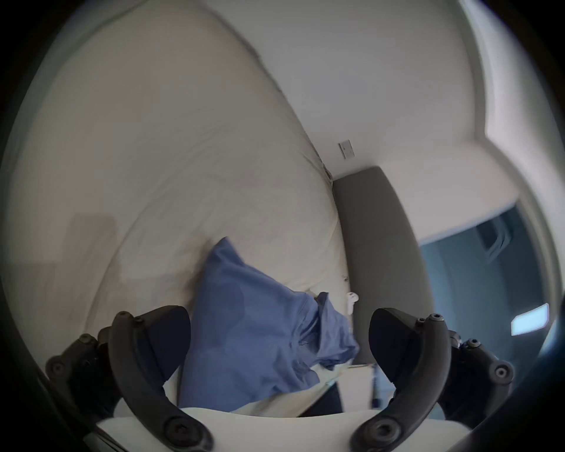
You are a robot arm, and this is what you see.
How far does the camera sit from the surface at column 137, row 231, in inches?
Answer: 4.2 inches
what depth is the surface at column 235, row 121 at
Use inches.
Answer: 11.8 inches
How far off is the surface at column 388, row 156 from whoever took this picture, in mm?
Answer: 1280 millimetres
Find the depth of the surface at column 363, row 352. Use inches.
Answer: 27.0 inches
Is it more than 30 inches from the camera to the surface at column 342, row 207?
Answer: yes
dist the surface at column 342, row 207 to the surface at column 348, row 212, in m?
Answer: 0.075 metres
